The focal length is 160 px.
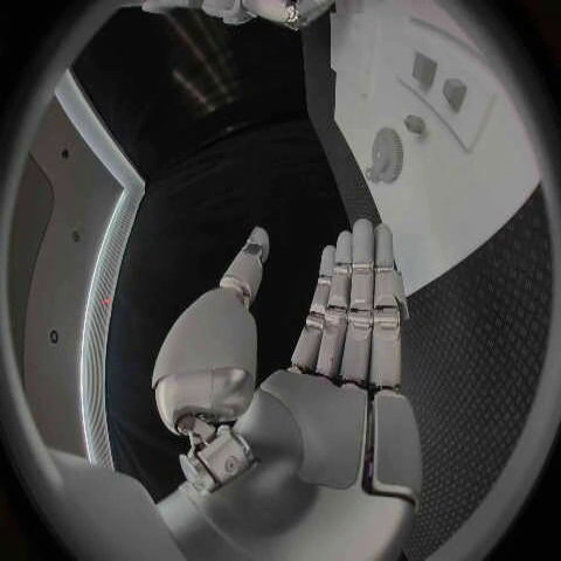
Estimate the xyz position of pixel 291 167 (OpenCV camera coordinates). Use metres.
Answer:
(0.055, -0.603, 0.954)

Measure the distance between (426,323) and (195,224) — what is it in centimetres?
118.3

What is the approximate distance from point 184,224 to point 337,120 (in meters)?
1.106

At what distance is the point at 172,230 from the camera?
1.028 meters

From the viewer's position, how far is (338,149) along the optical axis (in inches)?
14.04

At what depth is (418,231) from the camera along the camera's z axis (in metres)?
0.150

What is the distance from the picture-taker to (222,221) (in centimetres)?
91.5

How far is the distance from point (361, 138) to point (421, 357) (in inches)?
11.98

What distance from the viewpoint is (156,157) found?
4.440 ft

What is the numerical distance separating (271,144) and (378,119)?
3.942 feet

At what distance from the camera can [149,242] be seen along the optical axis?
3.568ft

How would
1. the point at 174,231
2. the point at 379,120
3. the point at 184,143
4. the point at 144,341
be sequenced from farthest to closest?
the point at 184,143
the point at 174,231
the point at 144,341
the point at 379,120

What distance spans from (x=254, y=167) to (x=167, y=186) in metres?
1.075

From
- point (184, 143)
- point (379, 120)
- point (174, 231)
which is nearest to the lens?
point (379, 120)

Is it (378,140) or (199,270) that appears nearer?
(378,140)

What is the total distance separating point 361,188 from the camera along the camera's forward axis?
290mm

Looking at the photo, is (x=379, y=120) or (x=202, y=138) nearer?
(x=379, y=120)

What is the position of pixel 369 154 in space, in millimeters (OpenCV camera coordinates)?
(146, -172, 215)

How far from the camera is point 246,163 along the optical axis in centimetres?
108.5

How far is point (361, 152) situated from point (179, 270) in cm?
102.1

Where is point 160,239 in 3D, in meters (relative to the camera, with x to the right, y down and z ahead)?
(-0.980, -0.276, 1.044)

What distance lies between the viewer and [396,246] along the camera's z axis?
205 mm

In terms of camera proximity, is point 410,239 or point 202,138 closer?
point 410,239
